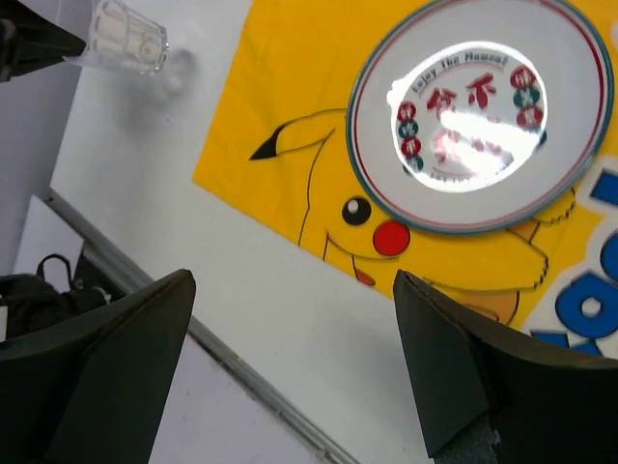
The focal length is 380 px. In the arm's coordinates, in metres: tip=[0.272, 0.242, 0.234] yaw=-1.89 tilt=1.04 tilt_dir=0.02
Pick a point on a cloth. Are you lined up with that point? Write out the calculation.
Cloth: pixel (275, 161)
Where the gripper would land if lowered vertically: (425, 270)
Error right in the image ≈ -0.161 m
Error up in the image ≈ 0.117 m
Image right, in the arm's axes = (cos(yaw), sin(yaw)) = (cos(-1.89), sin(-1.89)) = (-0.314, -0.949)
Image up, in the arm's axes = (-sin(yaw), cos(yaw)) = (0.949, -0.314)
Move = error right × image right + error up × image up = -0.161 × (-0.314, -0.949) + 0.117 × (0.949, -0.314) = (0.162, 0.116) m
Target = tip + move = (0.272, 0.242) + (0.162, 0.116) = (0.434, 0.358) m
Length of the move = √(0.162² + 0.116²) = 0.199 m
Lined up (within 0.02 m)? 0.199 ≥ 0.02, so no
